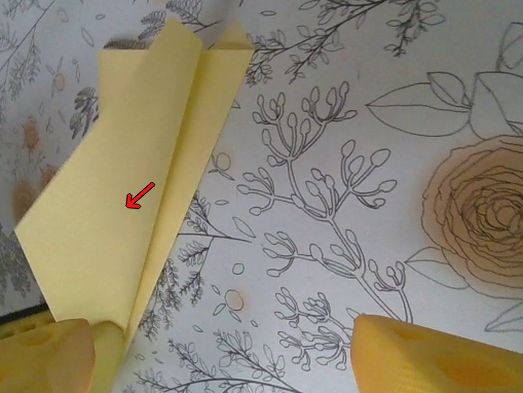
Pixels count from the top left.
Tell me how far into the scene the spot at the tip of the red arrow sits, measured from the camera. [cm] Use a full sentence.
The camera sees the spot at the tip of the red arrow at a depth of 15.6 cm.
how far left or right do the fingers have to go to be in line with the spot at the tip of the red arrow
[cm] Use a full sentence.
The lateral offset of the spot at the tip of the red arrow from the gripper fingertips is 3.6 cm to the left.
